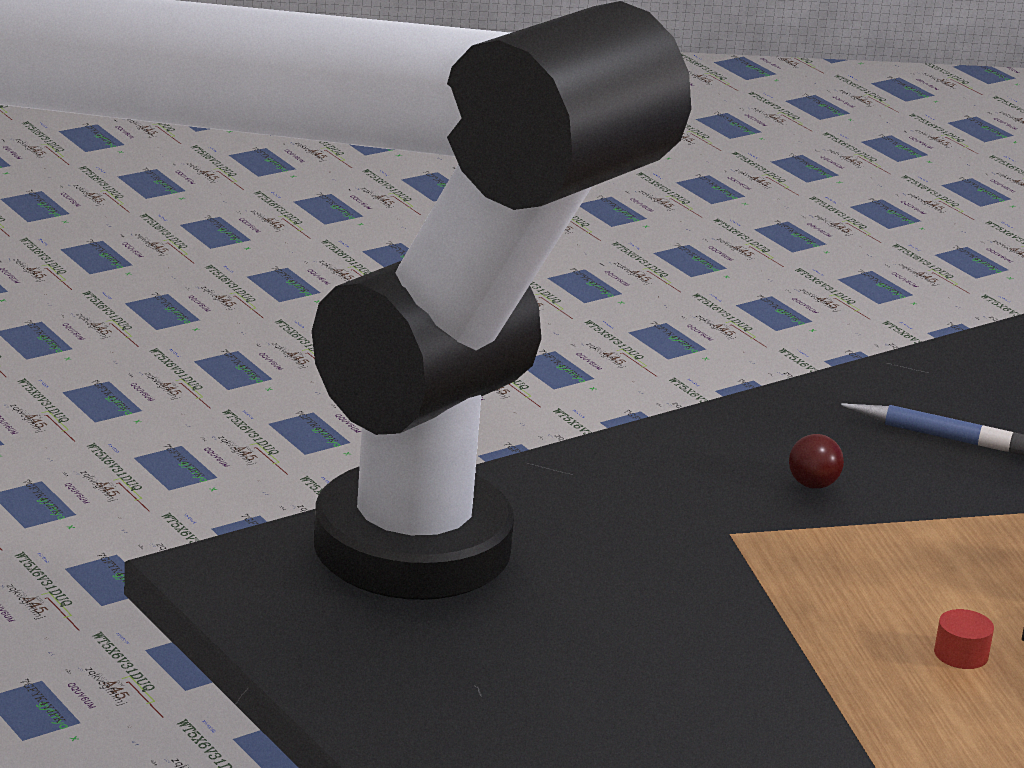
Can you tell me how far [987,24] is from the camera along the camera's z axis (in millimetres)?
4622

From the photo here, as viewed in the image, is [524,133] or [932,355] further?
[932,355]

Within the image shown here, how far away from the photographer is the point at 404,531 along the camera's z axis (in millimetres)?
1839

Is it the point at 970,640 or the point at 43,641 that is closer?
the point at 970,640

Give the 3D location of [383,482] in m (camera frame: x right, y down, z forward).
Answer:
(-0.084, 0.065, 1.829)

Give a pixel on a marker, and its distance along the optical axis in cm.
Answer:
(943,427), 208.4 cm

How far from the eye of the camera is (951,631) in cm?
180.5

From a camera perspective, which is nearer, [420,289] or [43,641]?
[420,289]

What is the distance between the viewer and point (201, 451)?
10.816ft

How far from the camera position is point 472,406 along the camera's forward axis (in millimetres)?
1816

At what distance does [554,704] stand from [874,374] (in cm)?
55.0

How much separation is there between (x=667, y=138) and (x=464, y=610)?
0.356 metres

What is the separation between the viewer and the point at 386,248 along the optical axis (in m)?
3.838

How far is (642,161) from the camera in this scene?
1.681m

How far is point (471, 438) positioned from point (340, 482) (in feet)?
0.378

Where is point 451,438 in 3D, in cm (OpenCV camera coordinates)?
(-3.9, 3.6, 181.3)

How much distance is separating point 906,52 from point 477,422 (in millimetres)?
2942

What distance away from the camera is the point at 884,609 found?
186.8 centimetres
